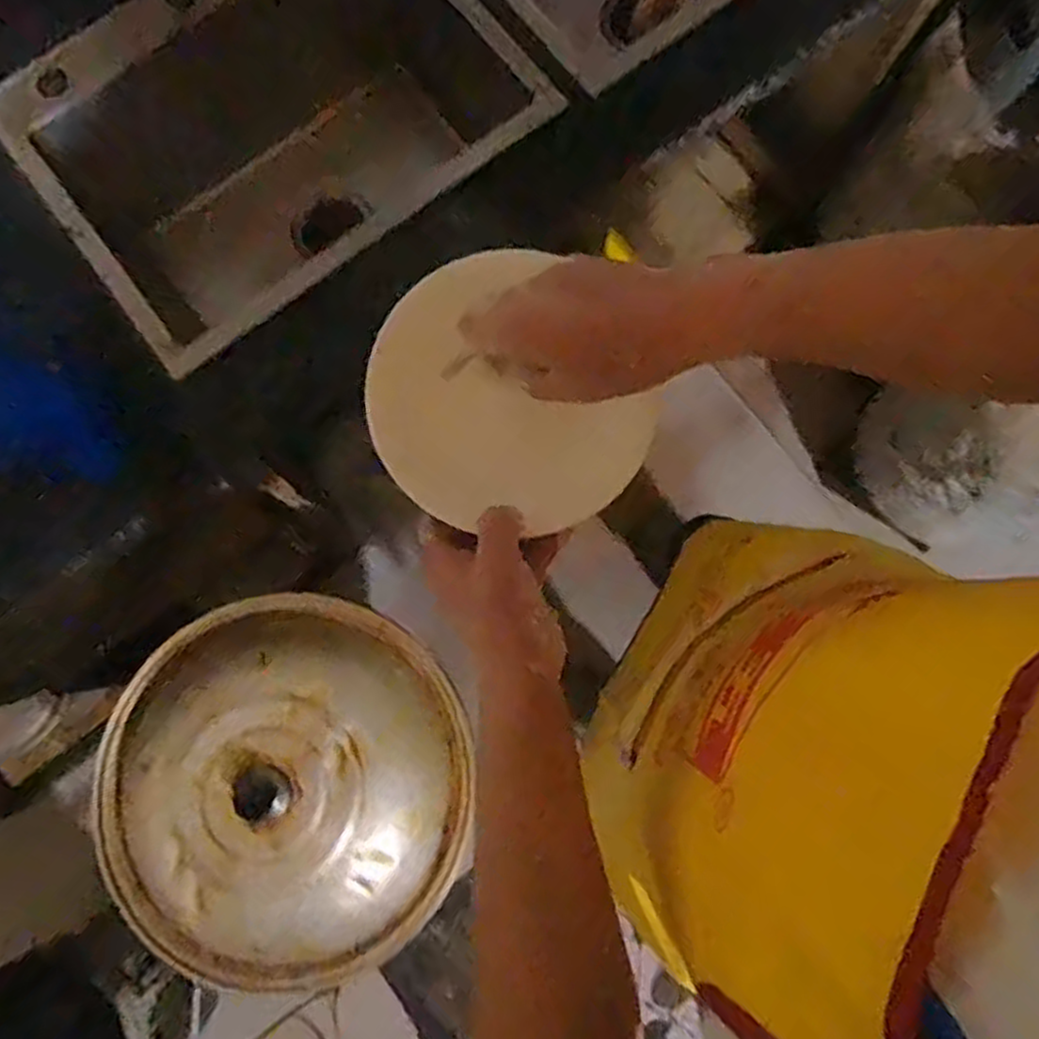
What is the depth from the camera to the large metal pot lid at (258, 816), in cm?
82.3
